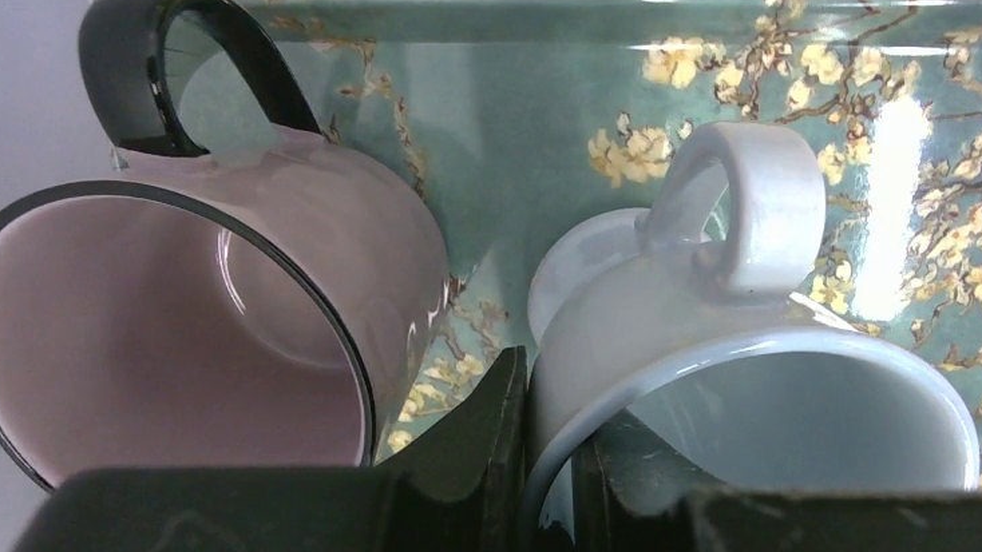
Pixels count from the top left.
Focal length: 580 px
Query: Which is closer to the gripper's fingertips, the black handle at column 105, row 58 or the pale blue mug at column 692, row 336?
Result: pale blue mug
